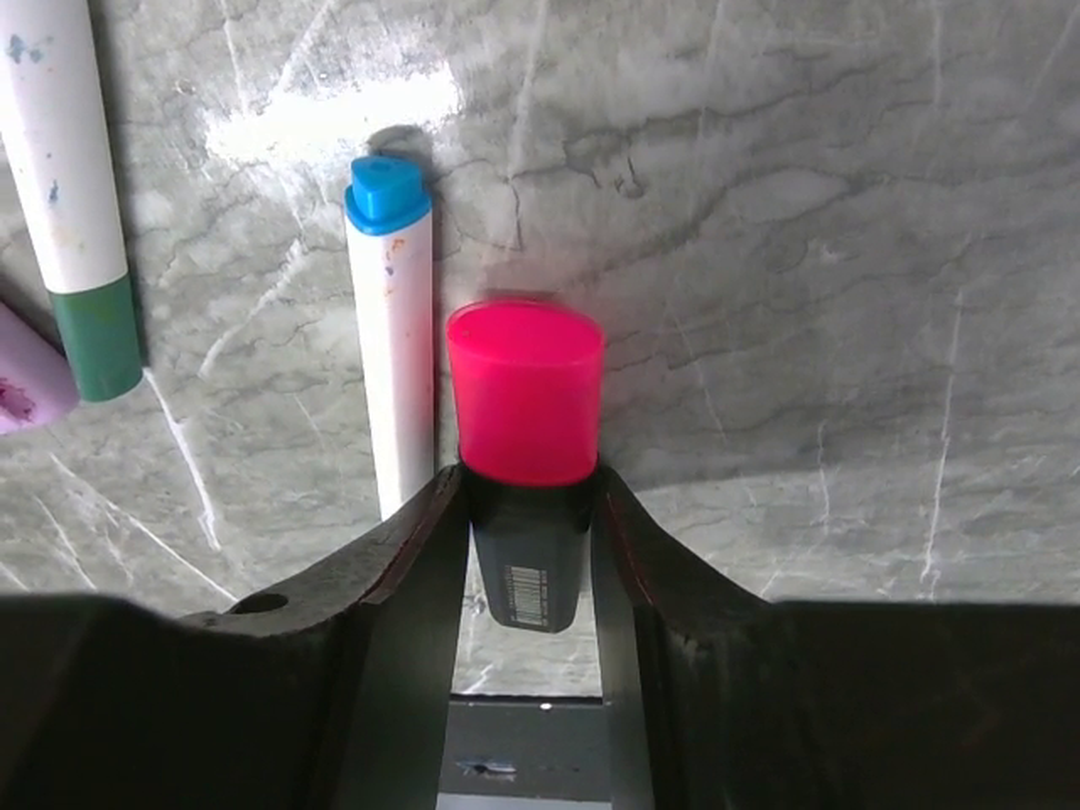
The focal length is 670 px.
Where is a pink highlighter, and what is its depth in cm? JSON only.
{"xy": [525, 397], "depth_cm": 11.1}
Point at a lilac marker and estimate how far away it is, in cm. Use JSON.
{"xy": [26, 370], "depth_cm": 12.8}
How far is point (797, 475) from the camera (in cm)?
14.1
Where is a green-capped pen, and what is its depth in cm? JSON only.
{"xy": [76, 188], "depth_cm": 10.2}
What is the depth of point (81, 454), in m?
0.17
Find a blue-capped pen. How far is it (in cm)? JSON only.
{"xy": [392, 323], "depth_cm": 11.1}
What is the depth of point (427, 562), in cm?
9.2
